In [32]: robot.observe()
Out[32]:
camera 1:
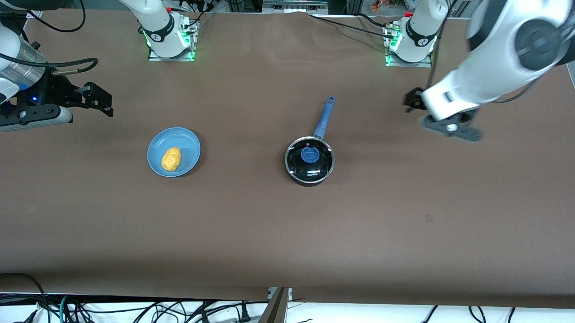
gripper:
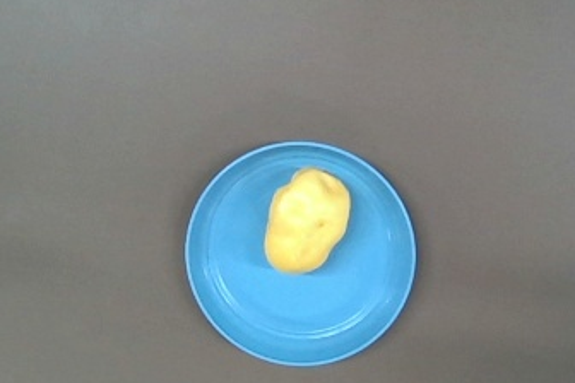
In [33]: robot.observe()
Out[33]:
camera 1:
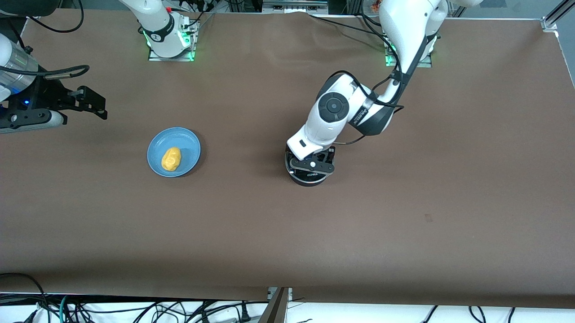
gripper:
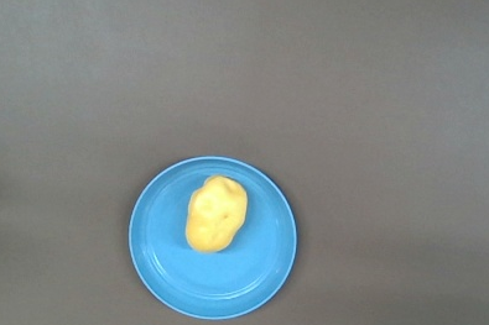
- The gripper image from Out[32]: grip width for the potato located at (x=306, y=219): 65mm
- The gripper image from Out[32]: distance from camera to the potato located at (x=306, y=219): 538mm
